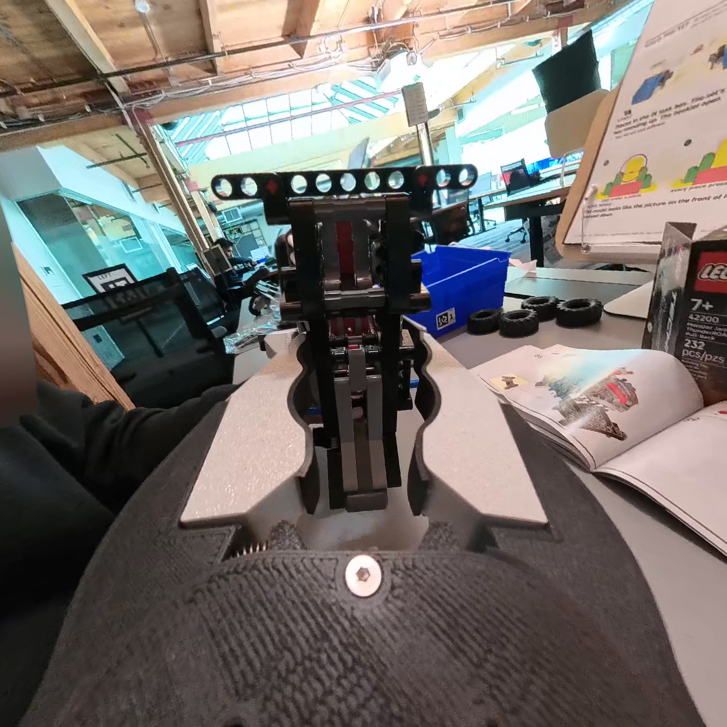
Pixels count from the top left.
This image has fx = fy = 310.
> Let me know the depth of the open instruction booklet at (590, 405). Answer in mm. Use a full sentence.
The open instruction booklet at (590, 405) is at a depth of 266 millimetres.
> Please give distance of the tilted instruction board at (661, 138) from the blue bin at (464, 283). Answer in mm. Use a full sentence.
The actual distance between the tilted instruction board at (661, 138) and the blue bin at (464, 283) is close to 269 millimetres.
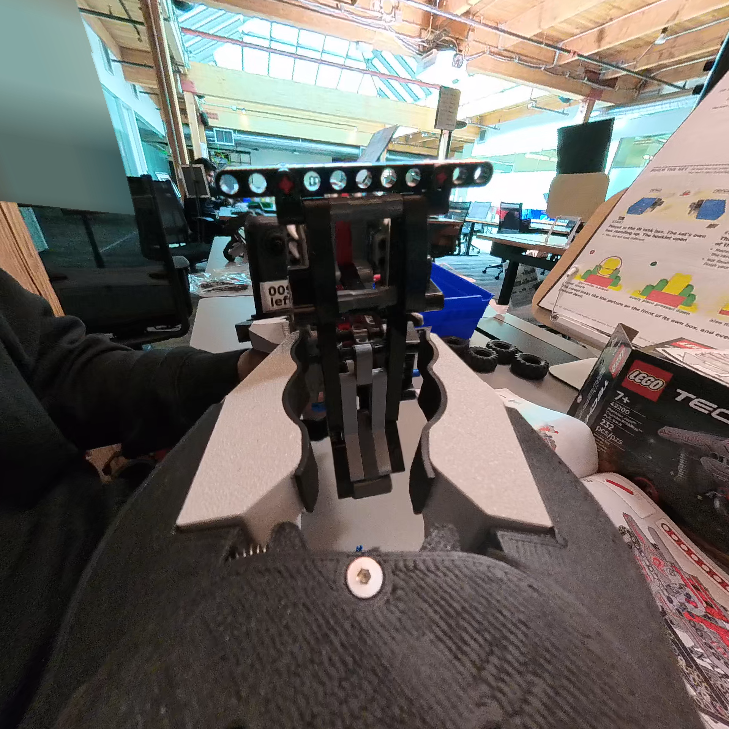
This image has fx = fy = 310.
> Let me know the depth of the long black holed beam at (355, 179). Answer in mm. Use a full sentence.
The long black holed beam at (355, 179) is at a depth of 102 millimetres.
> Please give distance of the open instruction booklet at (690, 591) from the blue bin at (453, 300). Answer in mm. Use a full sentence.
The actual distance between the open instruction booklet at (690, 591) and the blue bin at (453, 300) is close to 438 millimetres.
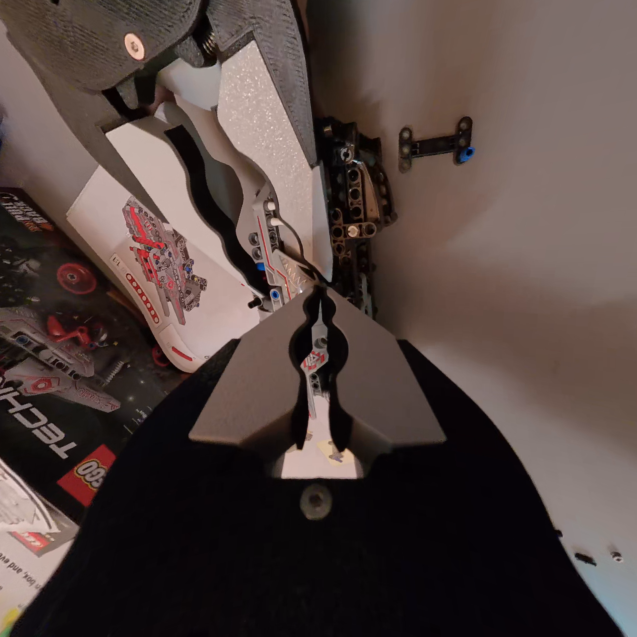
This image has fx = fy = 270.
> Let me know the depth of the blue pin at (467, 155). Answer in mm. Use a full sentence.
The blue pin at (467, 155) is at a depth of 149 millimetres.
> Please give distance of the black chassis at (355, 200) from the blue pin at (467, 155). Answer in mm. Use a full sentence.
The actual distance between the black chassis at (355, 200) and the blue pin at (467, 155) is close to 70 millimetres.
